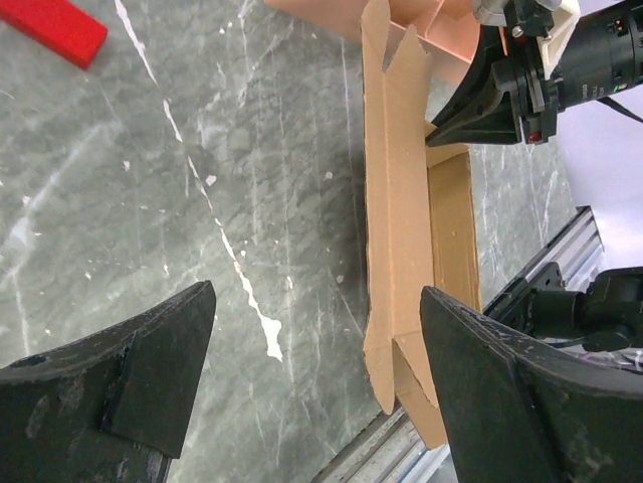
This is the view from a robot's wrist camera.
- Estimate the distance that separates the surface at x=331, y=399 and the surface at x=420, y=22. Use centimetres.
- About 37.5 centimeters
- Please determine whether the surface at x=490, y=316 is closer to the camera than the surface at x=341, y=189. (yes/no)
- No
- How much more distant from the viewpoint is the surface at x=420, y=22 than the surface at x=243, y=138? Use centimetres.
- About 8.3 centimeters
